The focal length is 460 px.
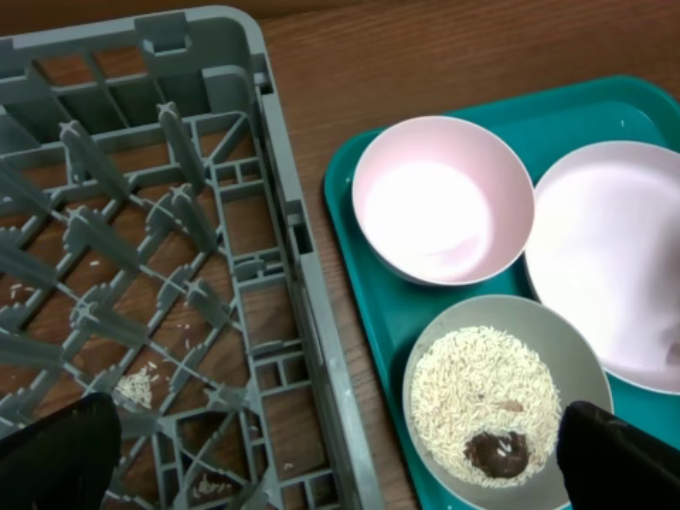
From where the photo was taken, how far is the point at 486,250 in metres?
0.320

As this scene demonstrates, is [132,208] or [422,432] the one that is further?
[132,208]

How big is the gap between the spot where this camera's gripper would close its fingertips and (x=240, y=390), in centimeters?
19.6

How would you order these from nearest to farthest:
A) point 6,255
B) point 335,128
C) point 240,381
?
point 6,255 → point 240,381 → point 335,128

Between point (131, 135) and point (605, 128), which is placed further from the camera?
point (605, 128)

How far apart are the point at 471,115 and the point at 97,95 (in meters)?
0.272

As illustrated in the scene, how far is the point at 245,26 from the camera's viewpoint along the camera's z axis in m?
0.269

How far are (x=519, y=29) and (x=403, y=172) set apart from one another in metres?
0.203

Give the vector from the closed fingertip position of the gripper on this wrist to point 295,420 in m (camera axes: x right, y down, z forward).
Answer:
(-0.027, 0.069, 0.191)

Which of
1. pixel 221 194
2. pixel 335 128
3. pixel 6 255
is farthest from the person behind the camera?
pixel 335 128

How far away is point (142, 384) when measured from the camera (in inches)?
11.47

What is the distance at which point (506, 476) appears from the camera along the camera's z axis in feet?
0.868

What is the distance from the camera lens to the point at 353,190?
0.295 meters

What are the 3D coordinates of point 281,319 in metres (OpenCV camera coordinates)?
(-0.039, 0.043, 0.307)

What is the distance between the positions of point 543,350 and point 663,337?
0.327 feet

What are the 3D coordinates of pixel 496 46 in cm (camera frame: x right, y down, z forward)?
(13.9, -18.6, 40.8)

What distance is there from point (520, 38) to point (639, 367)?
293 mm

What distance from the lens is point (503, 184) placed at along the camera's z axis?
12.59 inches

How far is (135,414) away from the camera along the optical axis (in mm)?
273

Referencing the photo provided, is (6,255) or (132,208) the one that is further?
(132,208)

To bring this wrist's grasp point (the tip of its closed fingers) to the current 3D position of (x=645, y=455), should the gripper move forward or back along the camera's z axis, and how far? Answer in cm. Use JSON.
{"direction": "back", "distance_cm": 2.5}

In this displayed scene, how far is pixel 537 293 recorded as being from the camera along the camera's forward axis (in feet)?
1.003

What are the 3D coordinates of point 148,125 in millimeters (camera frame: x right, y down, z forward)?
(-141, -95, 336)

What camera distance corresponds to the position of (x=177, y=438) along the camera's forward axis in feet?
0.888

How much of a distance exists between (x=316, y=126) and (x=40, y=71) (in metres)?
0.187

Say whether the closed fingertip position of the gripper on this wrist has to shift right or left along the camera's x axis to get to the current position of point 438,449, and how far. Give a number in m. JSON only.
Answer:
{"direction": "right", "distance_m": 0.059}

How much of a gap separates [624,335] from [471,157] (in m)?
0.163
